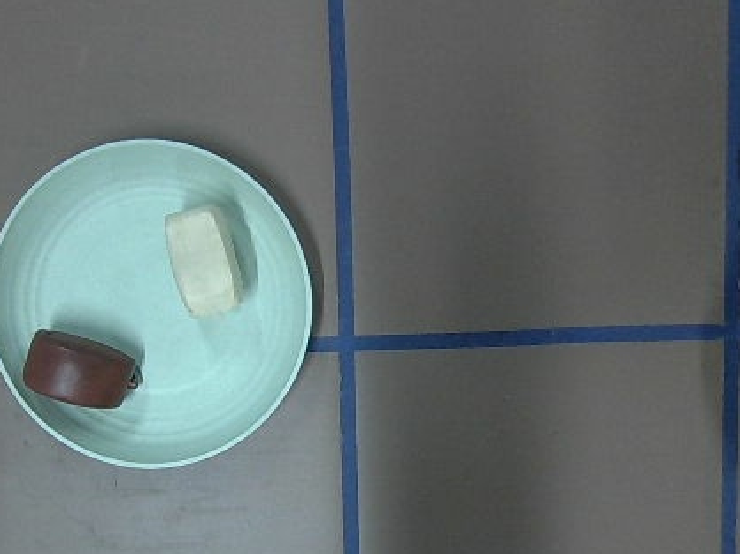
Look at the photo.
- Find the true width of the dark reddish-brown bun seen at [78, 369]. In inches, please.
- 1.6 inches
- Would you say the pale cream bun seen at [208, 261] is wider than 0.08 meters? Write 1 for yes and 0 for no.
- 0
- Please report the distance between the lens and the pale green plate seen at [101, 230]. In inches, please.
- 20.4 inches
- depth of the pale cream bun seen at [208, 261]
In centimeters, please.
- 47.2 centimeters
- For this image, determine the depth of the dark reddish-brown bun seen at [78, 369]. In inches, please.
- 19.0 inches
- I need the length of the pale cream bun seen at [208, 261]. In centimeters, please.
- 6.2 centimeters
